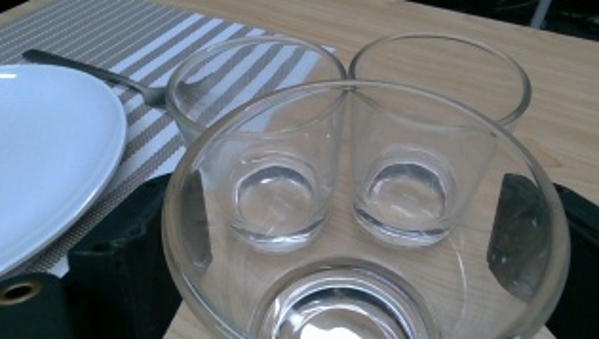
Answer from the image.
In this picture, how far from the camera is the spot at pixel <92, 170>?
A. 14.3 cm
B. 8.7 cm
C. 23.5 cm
C
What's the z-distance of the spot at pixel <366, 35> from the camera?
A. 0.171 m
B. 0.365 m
B
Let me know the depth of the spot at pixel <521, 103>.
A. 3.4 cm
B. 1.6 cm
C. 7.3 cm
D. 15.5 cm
D
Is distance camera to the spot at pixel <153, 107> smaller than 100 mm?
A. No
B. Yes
A
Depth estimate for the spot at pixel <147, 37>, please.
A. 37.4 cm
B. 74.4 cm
A
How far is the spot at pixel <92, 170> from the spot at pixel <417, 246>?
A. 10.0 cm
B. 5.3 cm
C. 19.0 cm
C
